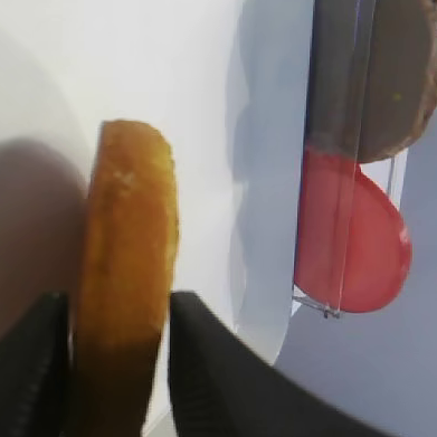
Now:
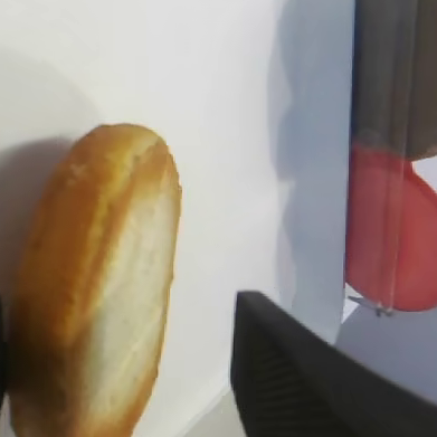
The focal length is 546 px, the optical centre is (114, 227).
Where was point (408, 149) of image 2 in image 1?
[360, 152]
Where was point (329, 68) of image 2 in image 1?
[286, 68]
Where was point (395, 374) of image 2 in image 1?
[318, 370]
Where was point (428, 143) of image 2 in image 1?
[380, 146]
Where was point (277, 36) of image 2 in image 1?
[238, 32]
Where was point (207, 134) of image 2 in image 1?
[169, 130]
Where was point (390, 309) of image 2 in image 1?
[338, 310]
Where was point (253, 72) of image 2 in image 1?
[214, 67]
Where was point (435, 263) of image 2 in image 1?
[383, 265]
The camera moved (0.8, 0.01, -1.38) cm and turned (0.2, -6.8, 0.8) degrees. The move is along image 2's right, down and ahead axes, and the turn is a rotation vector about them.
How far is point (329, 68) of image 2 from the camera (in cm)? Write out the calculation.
In image 1: (286, 68)
Lens distortion: small
With the camera's turn undone = (286, 68) rotated by (-0.2, 6.8, -0.8) degrees = (358, 60)
Parallax in x = 358 − 329 = 29 px
Pixels from centre = 358 − 114 = 244 px
Depth = (focal length × move right − pixels from centre × move ahead) ÷ parallax = (546 × 0.8 − 244 × (-1.38)) ÷ 29 = (436.8 − (-336.72)) ÷ 29 = 773.52 ÷ 29 = 26.7 cm
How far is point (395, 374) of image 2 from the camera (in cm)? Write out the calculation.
In image 1: (318, 370)
Lens distortion: small
With the camera's turn undone = (318, 370) rotated by (-0.2, 6.8, -0.8) degrees = (398, 376)
Parallax in x = 398 − 395 = 3 px, too small to triangulate
Depth by eye ≈ 163.8 cm
